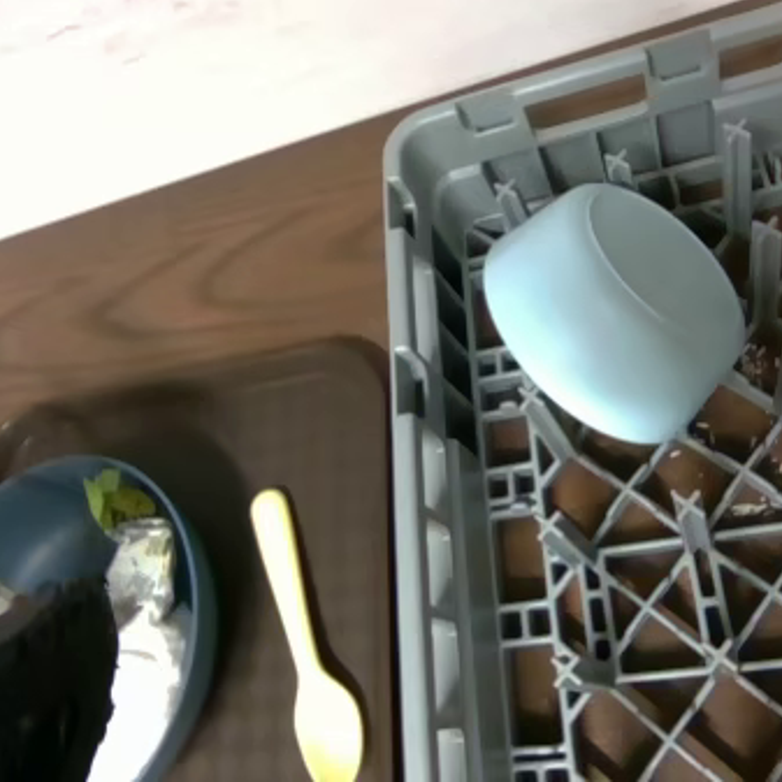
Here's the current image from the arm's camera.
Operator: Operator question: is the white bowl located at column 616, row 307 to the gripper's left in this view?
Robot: no
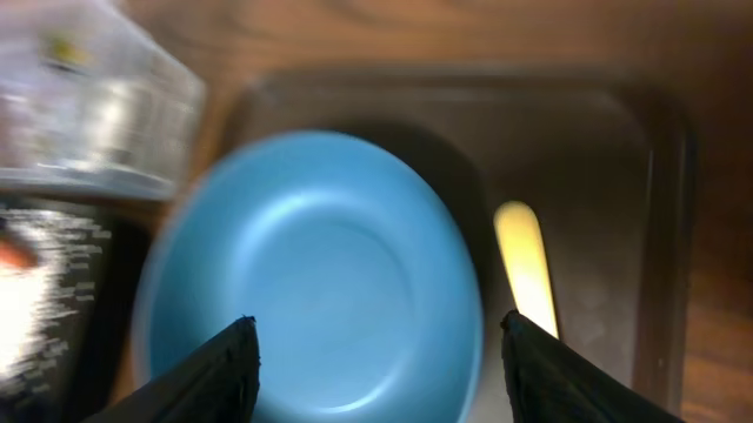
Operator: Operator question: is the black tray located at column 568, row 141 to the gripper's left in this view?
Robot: no
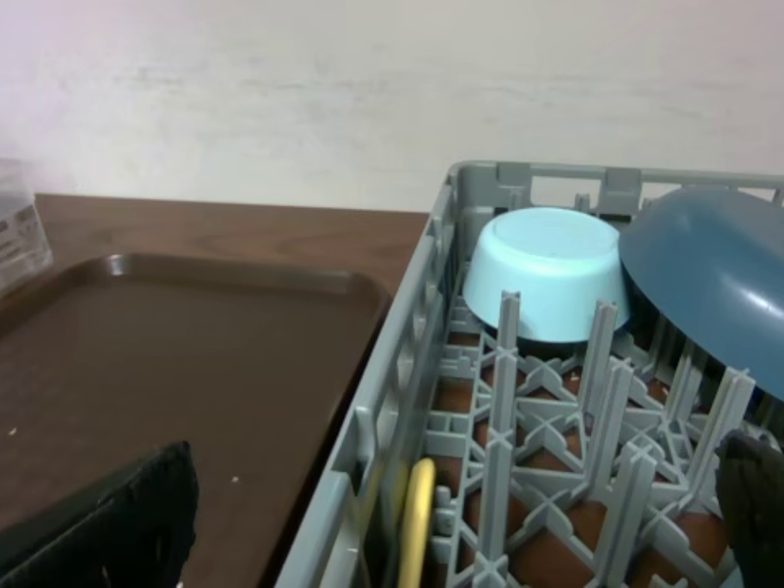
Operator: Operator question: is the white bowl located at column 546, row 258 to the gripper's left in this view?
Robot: no
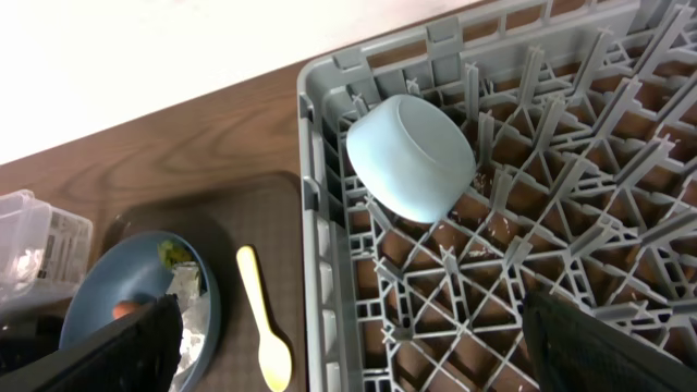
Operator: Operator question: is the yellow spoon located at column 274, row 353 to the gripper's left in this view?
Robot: yes
